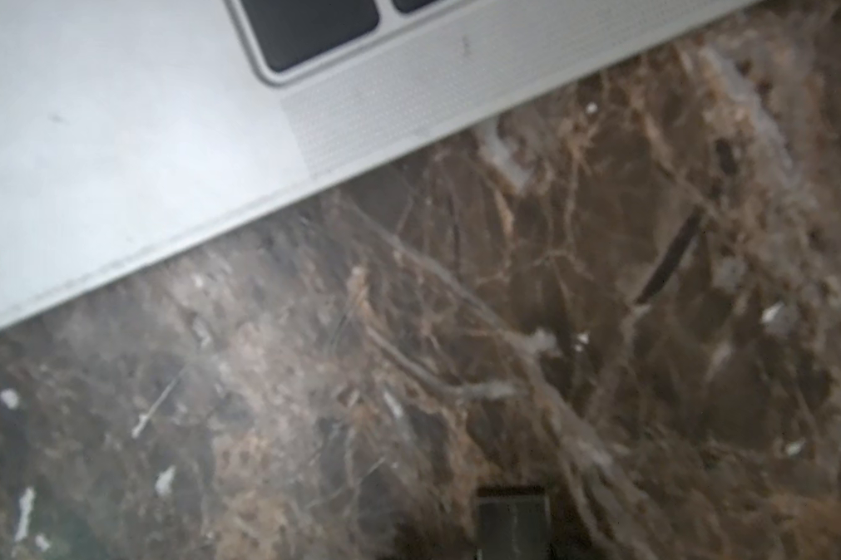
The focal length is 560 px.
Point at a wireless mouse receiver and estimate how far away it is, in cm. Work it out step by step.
Pixel: (513, 550)
Endpoints: (473, 551), (553, 548)
Apparent size = sqrt((553 - 473)^2 + (551 - 548)^2) = 80 px
Actual size ≈ 1.3 cm
Depth = focal length * actual size / apparent size = 560 * 1.3 / 80 = 9.1 cm
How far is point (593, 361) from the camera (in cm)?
9.0
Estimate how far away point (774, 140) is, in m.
0.082
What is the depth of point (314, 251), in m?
0.088
